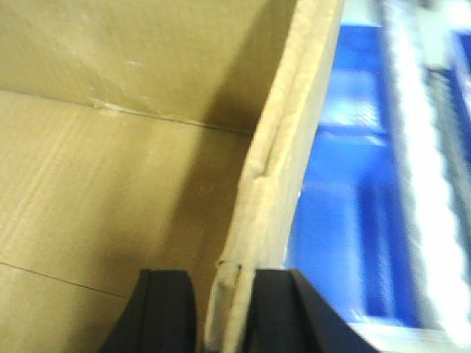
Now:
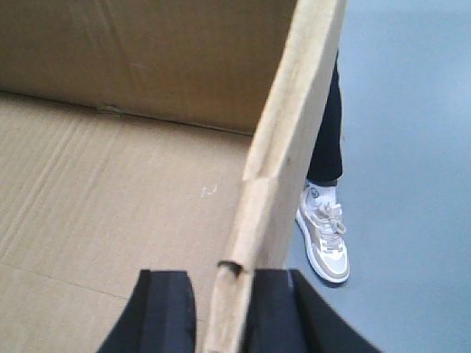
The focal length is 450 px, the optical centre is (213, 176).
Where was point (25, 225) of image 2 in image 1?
[20, 223]
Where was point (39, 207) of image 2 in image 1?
[33, 205]
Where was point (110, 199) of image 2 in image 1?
[106, 197]
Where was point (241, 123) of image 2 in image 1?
[237, 121]
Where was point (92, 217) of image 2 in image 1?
[87, 215]
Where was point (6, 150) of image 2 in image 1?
[1, 148]
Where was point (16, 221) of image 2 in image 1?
[11, 219]
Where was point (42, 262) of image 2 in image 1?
[36, 260]
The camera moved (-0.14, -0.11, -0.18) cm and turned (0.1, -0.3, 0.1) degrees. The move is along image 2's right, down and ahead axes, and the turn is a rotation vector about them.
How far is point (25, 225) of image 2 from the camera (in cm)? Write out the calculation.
In image 1: (20, 223)
Lens distortion: small
Corrected for the turn = (20, 223) rotated by (-0.1, 0.3, -0.1) degrees = (23, 224)
Parallax in x = 23 - 25 = -2 px, too small to triangulate
Depth by eye ≈ 33.4 cm
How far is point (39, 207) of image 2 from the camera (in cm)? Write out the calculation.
In image 1: (33, 205)
Lens distortion: small
Corrected for the turn = (33, 205) rotated by (-0.1, 0.3, -0.1) degrees = (36, 206)
Parallax in x = 36 - 39 = -3 px, too small to triangulate
Depth by eye ≈ 34.2 cm
